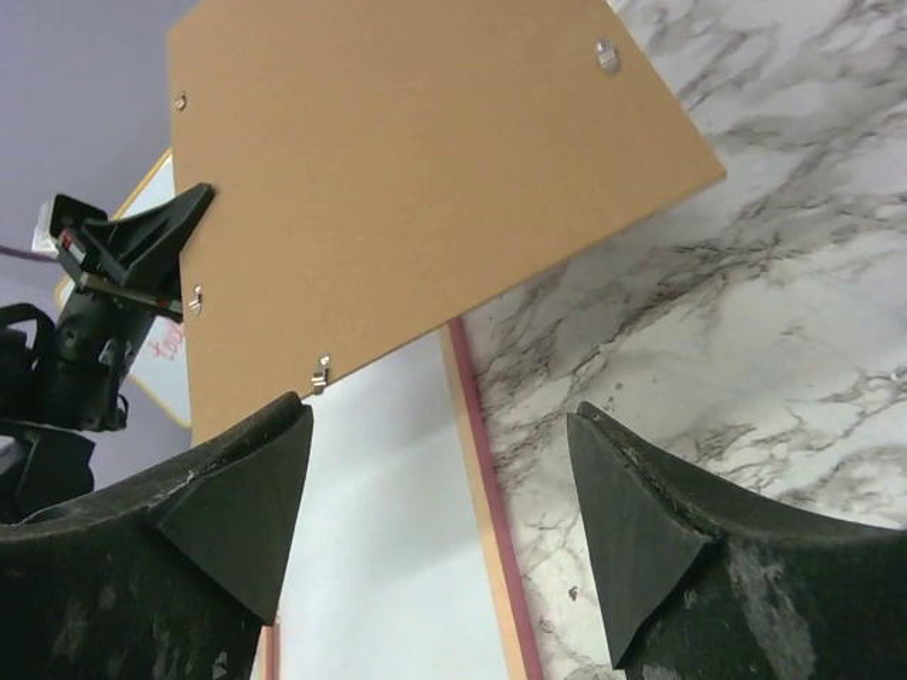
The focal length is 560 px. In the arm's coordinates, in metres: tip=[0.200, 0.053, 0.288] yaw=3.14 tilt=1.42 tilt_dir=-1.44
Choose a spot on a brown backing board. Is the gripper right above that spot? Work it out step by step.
Brown backing board: pixel (404, 155)
Spot straight below the gripper: (761, 538)
Offset right in the image: about -0.067 m
Offset up in the image: about 0.182 m
Image right, in the arm's axes = (cos(yaw), sin(yaw)) = (cos(3.14), sin(3.14)) = (-1.000, 0.002)
Image up, in the arm's axes = (-sin(yaw), cos(yaw)) = (-0.002, -1.000)
Move = offset right * image right + offset up * image up = -0.067 * (-1.000, 0.002) + 0.182 * (-0.002, -1.000) = (0.067, -0.182) m
New position = tip + move = (0.200, 0.053) + (0.067, -0.182) = (0.267, -0.129) m
Length of the move = sqrt(0.067^2 + (-0.182)^2) = 0.194 m
Lined up (within 0.02 m)? 0.194 >= 0.02, so no
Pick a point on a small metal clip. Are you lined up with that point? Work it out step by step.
Small metal clip: pixel (319, 378)
Spot straight below the gripper: (761, 538)
Offset right in the image: about -0.127 m
Offset up in the image: about 0.067 m
Image right, in the arm's axes = (cos(yaw), sin(yaw)) = (cos(3.14), sin(3.14)) = (-1.000, 0.002)
Image up, in the arm's axes = (-sin(yaw), cos(yaw)) = (-0.002, -1.000)
Move = offset right * image right + offset up * image up = -0.127 * (-1.000, 0.002) + 0.067 * (-0.002, -1.000) = (0.127, -0.067) m
New position = tip + move = (0.200, 0.053) + (0.127, -0.067) = (0.327, -0.014) m
Length of the move = sqrt(0.127^2 + (-0.067)^2) = 0.144 m
Lined up (within 0.02 m)? 0.144 >= 0.02, so no
